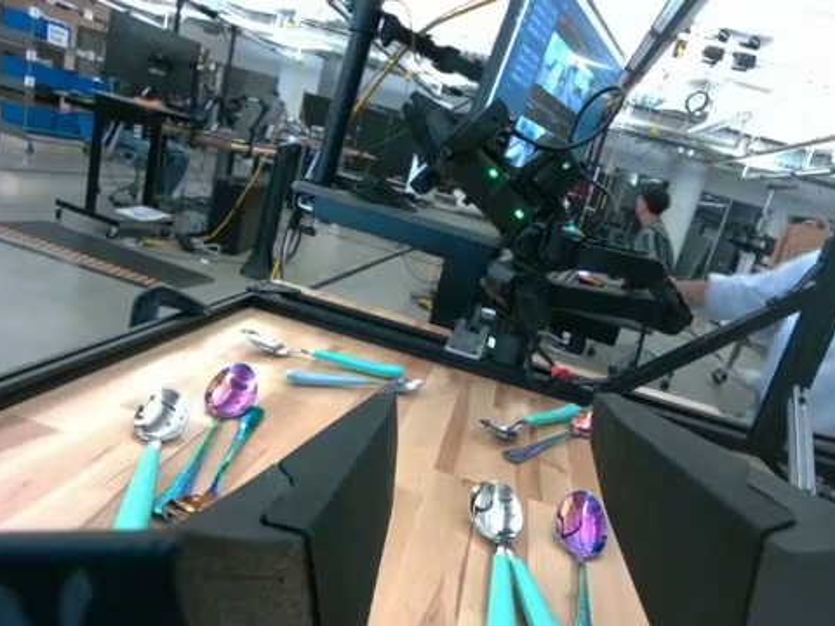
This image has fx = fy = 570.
- Which horizontal direction in the camera image points from the iridescent purple spoon at x=581, y=519 toward the teal handle at x=136, y=515: right or left?
(A) right
(B) left
- B
- Which of the silver spoon at x=496, y=506 or the teal handle at x=136, y=515 does not have the other one to its right, from the camera's view?
(A) the silver spoon
(B) the teal handle
- A
- Which direction, left or right, do you sweep the iridescent purple spoon at x=581, y=519 to get it closer to the gripper, as the camera sees it?
(A) left
(B) right
- A
